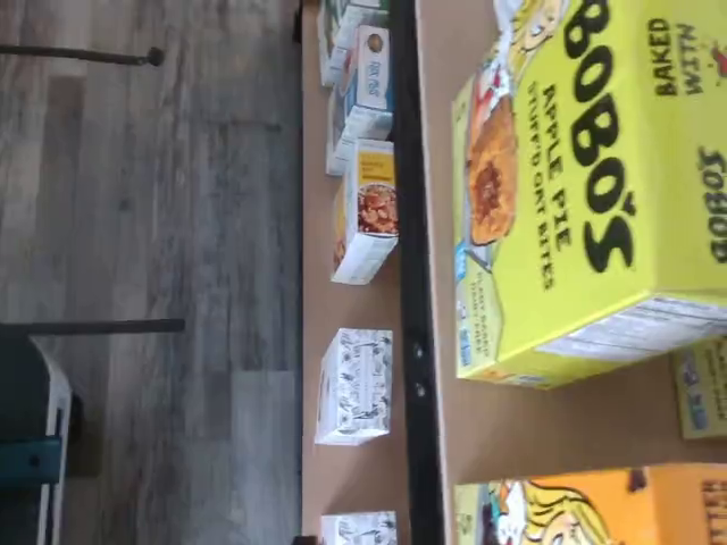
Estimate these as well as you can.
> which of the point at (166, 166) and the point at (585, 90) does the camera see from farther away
The point at (166, 166).
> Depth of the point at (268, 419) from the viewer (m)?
Roughly 1.012 m.
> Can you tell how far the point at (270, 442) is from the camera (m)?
Roughly 1.003 m.
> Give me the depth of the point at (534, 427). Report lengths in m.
Roughly 0.331 m.
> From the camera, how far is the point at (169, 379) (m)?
Roughly 1.003 m.
